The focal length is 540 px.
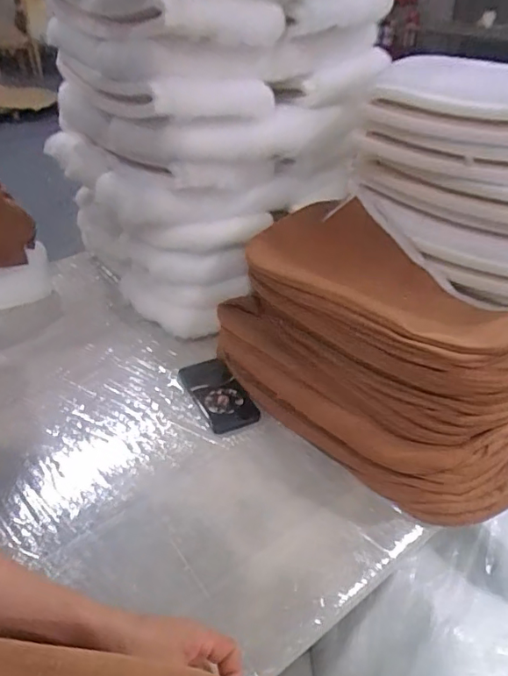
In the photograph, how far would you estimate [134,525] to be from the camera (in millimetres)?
656

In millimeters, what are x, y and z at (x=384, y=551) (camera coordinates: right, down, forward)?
(162, 266, 647)

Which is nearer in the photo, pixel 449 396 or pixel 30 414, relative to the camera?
pixel 449 396

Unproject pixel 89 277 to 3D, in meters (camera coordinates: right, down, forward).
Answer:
(-0.359, -0.129, 1.185)

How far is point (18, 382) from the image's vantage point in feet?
2.939

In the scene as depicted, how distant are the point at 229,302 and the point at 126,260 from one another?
28.7 centimetres

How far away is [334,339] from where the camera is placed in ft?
2.416

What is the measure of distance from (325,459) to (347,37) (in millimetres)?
641

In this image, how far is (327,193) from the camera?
96.9 cm

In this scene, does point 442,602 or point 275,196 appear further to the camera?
point 275,196

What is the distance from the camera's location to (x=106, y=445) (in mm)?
770

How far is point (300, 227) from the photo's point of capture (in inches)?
35.51

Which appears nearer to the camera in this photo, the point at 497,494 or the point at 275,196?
the point at 497,494

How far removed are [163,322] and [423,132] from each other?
0.519 m

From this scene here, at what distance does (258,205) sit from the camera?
36.86 inches

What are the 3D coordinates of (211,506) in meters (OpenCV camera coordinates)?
(-0.055, 0.219, 0.681)

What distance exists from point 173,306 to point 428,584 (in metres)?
0.630

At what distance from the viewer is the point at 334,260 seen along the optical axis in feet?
2.674

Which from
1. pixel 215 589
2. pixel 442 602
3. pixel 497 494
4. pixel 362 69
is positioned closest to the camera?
pixel 215 589

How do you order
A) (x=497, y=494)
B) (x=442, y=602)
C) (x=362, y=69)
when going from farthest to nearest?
(x=362, y=69) → (x=442, y=602) → (x=497, y=494)

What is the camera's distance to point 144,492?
2.291 feet

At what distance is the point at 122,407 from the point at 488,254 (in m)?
0.608

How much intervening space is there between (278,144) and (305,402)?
1.410 feet
